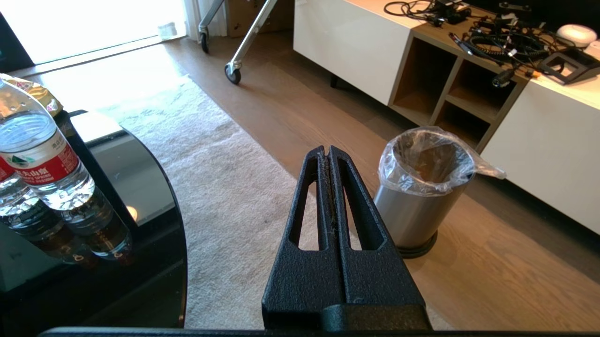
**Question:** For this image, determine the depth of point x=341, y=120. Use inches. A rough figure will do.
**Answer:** 53 inches

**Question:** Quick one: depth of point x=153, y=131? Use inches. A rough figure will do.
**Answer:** 48 inches

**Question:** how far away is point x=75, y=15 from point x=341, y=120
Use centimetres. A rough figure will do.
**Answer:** 146 centimetres

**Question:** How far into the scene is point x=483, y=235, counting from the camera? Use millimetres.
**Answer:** 961 millimetres

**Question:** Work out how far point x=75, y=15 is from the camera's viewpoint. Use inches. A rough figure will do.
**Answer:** 61 inches

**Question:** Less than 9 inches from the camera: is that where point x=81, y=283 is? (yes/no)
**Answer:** No

